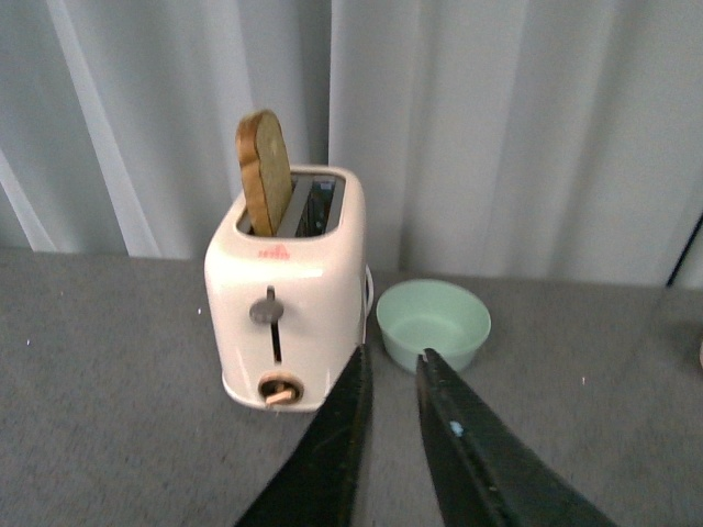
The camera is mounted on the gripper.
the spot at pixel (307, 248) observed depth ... 35.0 centimetres
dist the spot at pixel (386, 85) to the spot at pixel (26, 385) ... 49.5 centimetres
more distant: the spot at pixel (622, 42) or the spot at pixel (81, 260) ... The spot at pixel (81, 260)
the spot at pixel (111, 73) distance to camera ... 48.5 centimetres
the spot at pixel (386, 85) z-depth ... 49.1 centimetres
